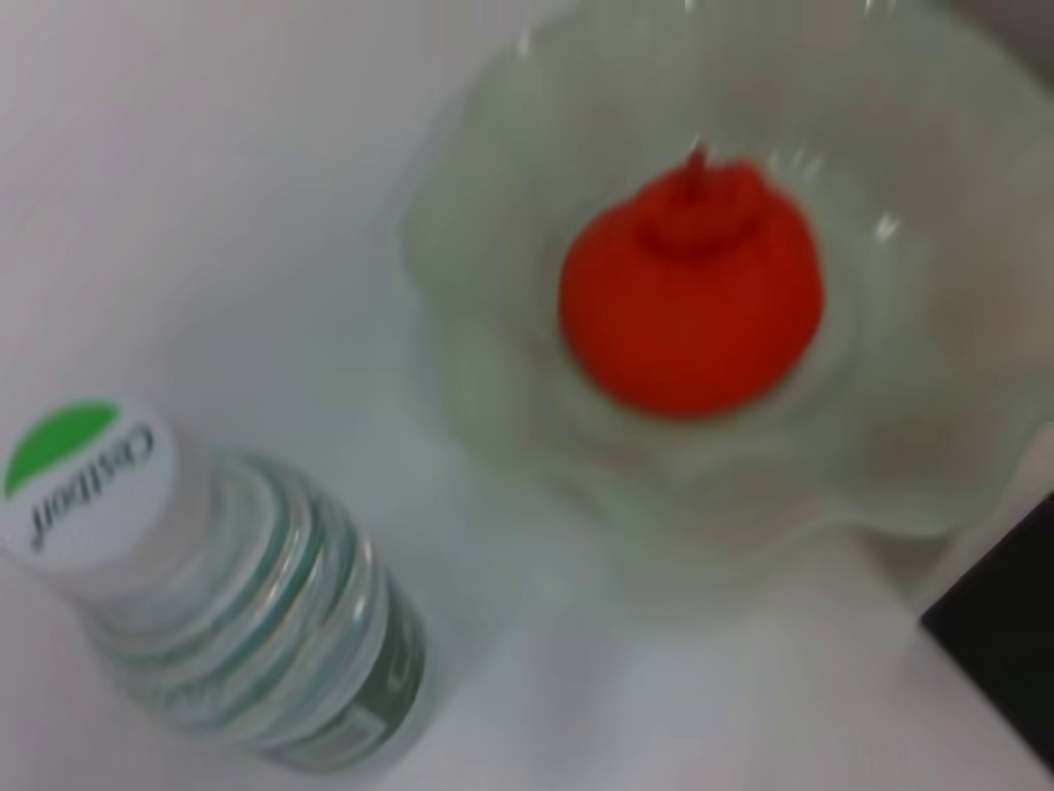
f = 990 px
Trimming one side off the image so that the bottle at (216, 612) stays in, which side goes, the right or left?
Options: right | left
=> right
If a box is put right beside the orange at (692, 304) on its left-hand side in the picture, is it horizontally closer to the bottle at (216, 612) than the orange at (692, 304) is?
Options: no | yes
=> yes
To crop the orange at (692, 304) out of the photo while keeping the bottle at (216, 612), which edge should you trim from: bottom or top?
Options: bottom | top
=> top
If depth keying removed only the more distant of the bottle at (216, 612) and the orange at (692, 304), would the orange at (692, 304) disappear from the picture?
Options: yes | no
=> yes
